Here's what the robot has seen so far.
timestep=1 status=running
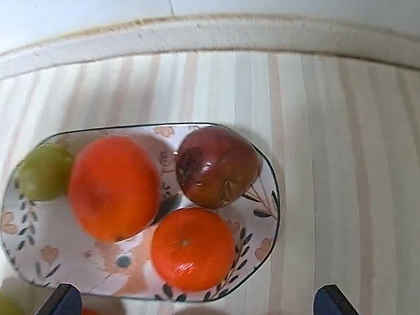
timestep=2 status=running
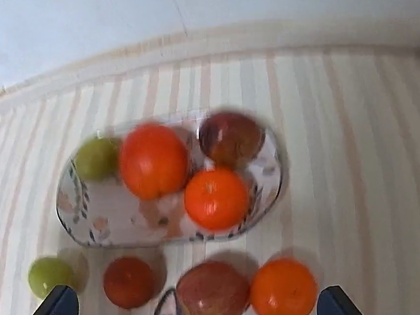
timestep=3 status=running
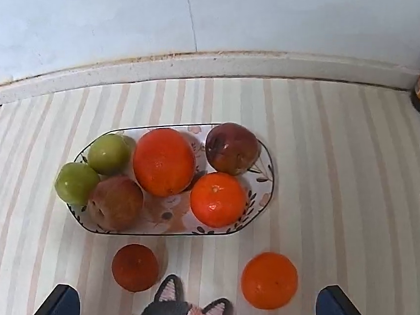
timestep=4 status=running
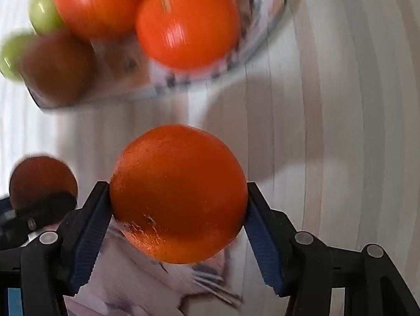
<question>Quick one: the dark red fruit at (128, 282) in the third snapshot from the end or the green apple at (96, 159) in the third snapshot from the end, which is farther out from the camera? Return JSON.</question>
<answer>{"answer": "green apple"}</answer>
